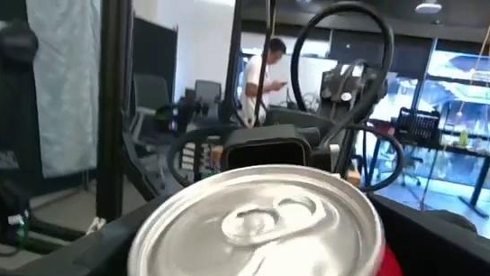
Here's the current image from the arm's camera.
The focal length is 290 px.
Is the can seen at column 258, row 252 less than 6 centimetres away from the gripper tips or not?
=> Yes
